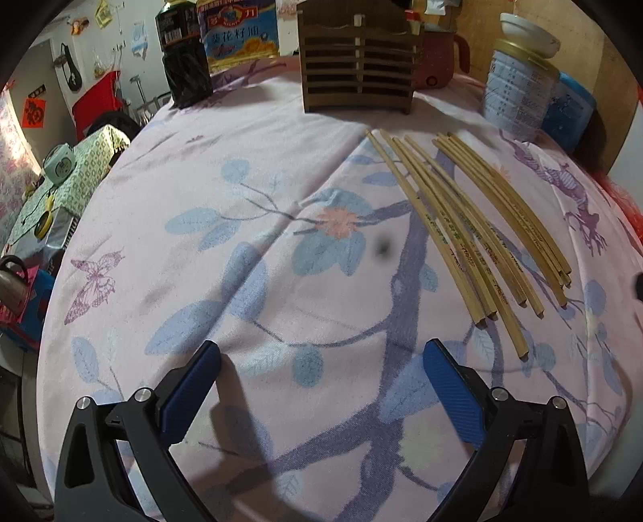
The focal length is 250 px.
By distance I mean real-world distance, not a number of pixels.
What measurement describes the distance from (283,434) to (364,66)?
34.5cm

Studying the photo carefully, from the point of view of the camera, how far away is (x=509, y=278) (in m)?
0.133

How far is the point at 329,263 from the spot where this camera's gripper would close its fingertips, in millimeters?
42

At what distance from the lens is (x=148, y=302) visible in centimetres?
12.5

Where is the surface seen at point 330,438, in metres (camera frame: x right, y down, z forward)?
(0.003, 0.073, 0.092)

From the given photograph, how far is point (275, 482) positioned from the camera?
0.079 metres

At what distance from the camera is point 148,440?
0.144 ft

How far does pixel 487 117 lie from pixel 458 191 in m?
0.291

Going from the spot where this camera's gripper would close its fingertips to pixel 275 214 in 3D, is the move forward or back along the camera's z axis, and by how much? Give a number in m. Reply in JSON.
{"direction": "forward", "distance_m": 0.031}

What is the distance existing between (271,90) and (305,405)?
425mm

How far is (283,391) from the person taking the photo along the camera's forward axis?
0.103m

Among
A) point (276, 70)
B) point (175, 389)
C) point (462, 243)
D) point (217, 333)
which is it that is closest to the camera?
point (175, 389)

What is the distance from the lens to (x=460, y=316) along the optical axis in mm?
122

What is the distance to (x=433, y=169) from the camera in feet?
0.651

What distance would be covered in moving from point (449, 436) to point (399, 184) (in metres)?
0.175

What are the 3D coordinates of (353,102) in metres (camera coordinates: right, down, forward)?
(0.038, -0.213, 0.254)

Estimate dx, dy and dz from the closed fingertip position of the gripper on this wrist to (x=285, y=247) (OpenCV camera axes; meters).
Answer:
(-0.023, -0.050, 0.016)

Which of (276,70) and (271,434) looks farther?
(276,70)

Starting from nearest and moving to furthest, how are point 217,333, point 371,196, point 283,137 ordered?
point 217,333 → point 371,196 → point 283,137

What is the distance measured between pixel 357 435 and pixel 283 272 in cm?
9.3

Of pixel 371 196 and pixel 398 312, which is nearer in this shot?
pixel 398 312

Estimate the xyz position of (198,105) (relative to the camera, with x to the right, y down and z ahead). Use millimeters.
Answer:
(-217, -293, 315)

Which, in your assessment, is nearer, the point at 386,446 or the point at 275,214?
the point at 386,446

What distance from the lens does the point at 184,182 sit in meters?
0.186

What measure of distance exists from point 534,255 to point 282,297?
19.3 cm

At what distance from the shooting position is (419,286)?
133mm

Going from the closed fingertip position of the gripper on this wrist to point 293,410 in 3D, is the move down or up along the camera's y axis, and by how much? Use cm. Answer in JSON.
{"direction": "down", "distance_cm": 2.7}
